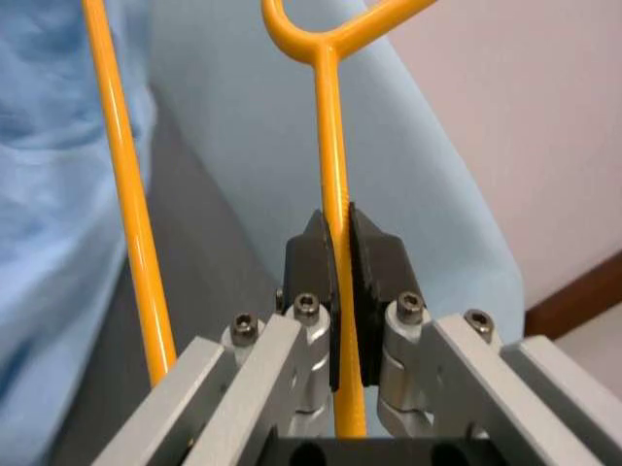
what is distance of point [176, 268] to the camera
About 44.3 centimeters.
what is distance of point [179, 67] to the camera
About 59.5 centimeters.
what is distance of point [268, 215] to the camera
About 59.4 centimeters.
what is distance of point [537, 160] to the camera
About 54.2 centimeters.
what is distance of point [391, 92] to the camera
About 51.5 centimeters.
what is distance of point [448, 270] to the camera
About 51.1 centimeters.
